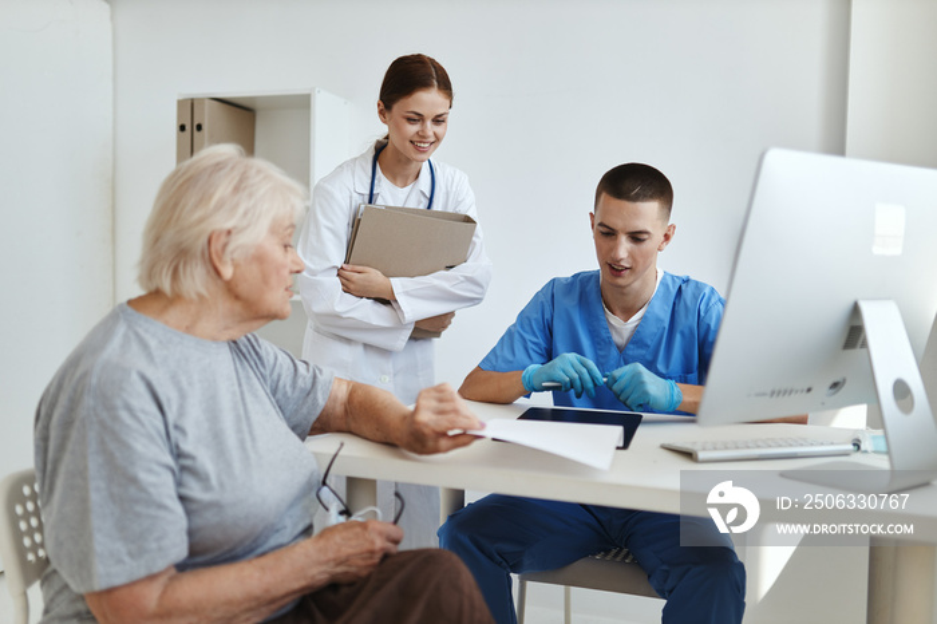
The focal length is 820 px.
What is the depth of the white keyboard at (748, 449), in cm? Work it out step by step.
Edge pixels: (668, 450), (860, 443)
Physical size ≈ 28.4 cm
Size in pixels = √((860 − 668)² + (450 − 443)²) = 192 px
Distance from the camera = focal length × physical size ÷ size in pixels = 820 × 28.4 ÷ 192 = 121.3 cm
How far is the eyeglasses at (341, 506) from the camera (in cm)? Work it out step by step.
Edge pixels: (315, 497), (403, 497)
Physical size ≈ 12.8 cm
Size in pixels = 403 − 315 = 88 px
Distance from the camera = focal length × physical size ÷ size in pixels = 820 × 12.8 ÷ 88 = 119.3 cm
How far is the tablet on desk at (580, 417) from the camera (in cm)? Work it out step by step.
Edge pixels: (517, 418), (636, 429)
Physical size ≈ 21.2 cm
Size in pixels = √((636 − 517)² + (429 − 418)²) = 120 px
Distance from the camera = focal length × physical size ÷ size in pixels = 820 × 21.2 ÷ 120 = 144.9 cm
